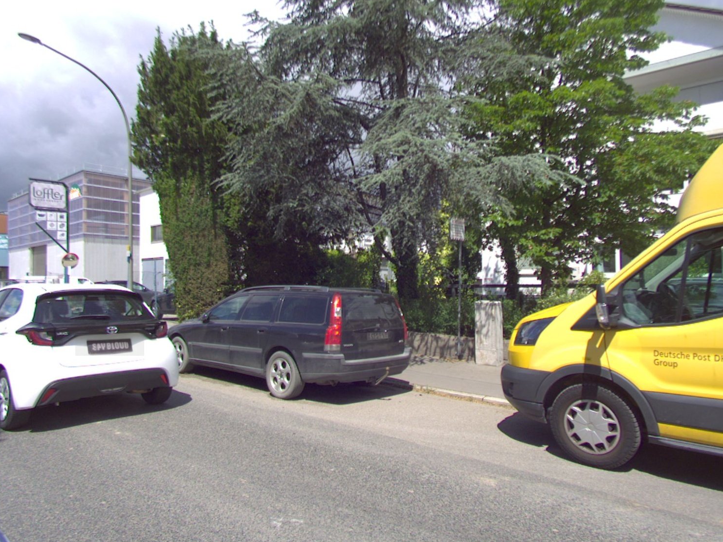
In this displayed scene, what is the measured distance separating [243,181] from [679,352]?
8151 millimetres

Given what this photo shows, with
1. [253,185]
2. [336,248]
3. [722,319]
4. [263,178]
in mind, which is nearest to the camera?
[722,319]

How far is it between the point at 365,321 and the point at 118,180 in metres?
53.1

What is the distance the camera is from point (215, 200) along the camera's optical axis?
13.3m

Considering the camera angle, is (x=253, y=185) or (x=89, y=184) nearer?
(x=253, y=185)

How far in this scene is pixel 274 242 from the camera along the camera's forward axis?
14732 mm

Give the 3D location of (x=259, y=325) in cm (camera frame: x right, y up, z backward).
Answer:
(-137, -71, -652)

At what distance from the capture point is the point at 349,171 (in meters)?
9.66

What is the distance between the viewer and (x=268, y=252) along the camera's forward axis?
14.6m

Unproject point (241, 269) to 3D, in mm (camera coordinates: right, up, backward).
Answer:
(-3494, 35, -14052)

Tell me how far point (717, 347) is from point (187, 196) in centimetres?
1326

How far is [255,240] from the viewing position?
1339 centimetres

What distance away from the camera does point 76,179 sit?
49499 mm

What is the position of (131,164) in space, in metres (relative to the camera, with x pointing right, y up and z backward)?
(-7.15, 3.21, -15.02)

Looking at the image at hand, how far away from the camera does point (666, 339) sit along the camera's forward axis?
3753 millimetres

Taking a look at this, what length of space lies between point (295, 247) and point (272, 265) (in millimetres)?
924

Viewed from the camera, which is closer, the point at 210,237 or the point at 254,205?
the point at 254,205

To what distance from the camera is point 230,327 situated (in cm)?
725

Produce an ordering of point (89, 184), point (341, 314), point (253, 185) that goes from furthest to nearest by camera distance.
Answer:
1. point (89, 184)
2. point (253, 185)
3. point (341, 314)

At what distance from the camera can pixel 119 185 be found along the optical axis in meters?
52.8

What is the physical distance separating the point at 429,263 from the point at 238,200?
18.2ft

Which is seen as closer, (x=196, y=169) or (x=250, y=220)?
(x=250, y=220)

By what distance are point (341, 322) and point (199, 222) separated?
9266 mm
